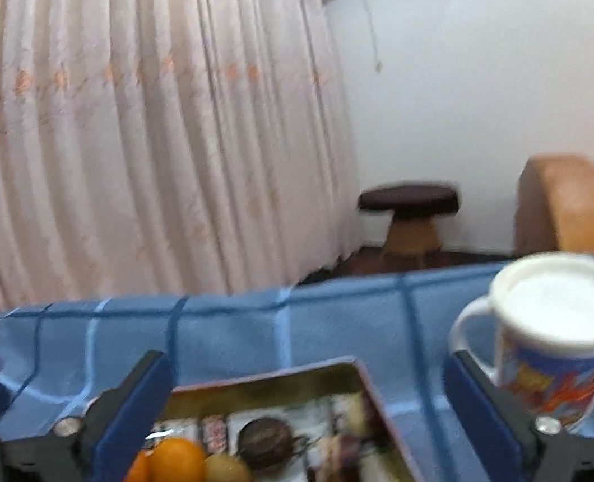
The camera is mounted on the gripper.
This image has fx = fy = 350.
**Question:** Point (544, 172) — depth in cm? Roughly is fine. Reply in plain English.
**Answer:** Maybe 97 centimetres.

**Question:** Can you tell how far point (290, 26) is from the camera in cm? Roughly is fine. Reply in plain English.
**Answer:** Its depth is about 189 centimetres.

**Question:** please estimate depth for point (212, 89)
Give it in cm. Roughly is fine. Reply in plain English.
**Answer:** Approximately 146 centimetres.

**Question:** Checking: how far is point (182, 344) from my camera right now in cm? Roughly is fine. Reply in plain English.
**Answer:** The camera is 29 centimetres from point (182, 344).

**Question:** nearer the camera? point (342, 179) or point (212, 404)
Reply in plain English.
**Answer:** Point (212, 404), it seems.

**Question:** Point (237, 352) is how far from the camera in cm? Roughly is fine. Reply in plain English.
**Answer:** The depth is 27 centimetres.

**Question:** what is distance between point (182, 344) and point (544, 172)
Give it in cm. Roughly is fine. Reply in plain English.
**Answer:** Looks like 124 centimetres.

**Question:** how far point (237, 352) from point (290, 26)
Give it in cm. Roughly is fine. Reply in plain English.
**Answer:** ~219 centimetres

